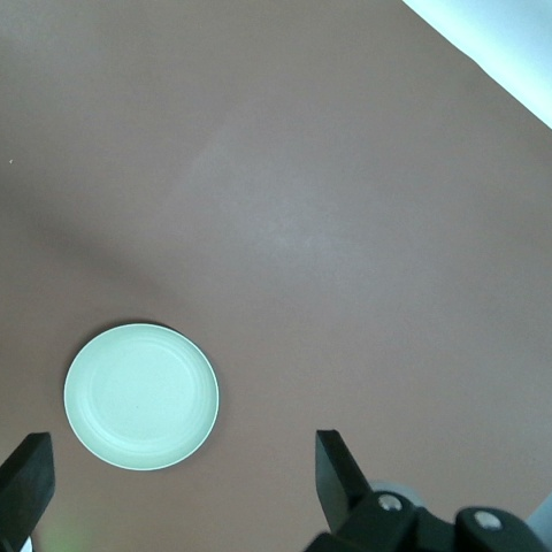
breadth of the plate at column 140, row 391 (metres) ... 0.222
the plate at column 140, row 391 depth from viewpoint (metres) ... 0.660
